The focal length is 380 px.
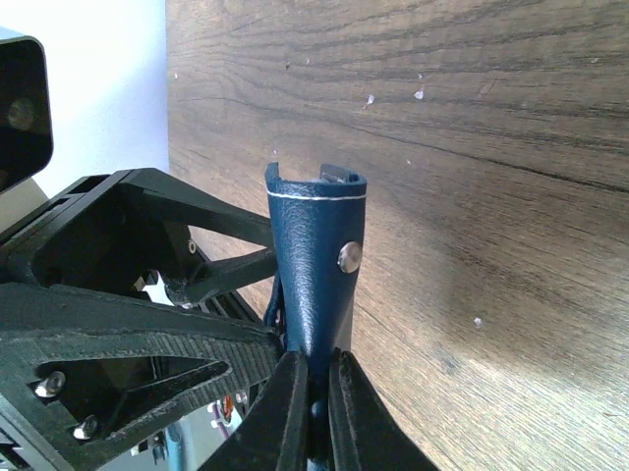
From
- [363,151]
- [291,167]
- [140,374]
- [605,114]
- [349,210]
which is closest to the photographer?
[349,210]

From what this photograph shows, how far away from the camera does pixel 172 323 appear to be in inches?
4.10

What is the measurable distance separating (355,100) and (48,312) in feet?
0.562

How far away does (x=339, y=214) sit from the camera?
7.6 centimetres

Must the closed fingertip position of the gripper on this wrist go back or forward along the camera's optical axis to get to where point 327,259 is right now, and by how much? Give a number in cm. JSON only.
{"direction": "back", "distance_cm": 1.8}

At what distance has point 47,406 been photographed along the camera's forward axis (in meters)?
0.109

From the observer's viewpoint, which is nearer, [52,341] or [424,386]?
[52,341]

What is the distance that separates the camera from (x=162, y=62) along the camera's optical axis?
0.594 m

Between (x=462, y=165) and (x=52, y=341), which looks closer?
(x=52, y=341)

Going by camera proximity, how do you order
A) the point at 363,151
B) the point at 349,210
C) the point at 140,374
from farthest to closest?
the point at 363,151
the point at 140,374
the point at 349,210

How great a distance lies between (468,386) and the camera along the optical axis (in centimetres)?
16.6

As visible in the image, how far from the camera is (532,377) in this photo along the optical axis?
0.141 meters

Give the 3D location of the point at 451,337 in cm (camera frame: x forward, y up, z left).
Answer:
(17.0, -4.5, -6.2)

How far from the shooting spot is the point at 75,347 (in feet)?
0.322

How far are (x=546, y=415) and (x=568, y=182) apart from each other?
0.084m

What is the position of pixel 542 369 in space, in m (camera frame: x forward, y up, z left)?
(0.137, -0.049, -0.083)

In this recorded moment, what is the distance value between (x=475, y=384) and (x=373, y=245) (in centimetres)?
8.2

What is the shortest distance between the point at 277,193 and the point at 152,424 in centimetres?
9.0

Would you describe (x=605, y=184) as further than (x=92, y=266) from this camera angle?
No

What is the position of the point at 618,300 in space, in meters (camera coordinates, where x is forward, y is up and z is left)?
(0.116, -0.020, -0.093)

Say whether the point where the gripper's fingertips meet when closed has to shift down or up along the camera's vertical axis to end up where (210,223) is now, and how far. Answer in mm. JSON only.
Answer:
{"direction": "up", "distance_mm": 39}

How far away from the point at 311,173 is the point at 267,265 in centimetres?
10.7

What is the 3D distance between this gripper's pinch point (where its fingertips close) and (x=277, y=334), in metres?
0.022

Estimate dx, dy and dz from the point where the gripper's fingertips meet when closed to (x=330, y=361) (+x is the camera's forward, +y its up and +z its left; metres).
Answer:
(-0.013, 0.007, -0.002)

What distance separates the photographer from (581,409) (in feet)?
0.419

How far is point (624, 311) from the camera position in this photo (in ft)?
0.376

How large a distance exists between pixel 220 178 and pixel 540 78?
0.322 m
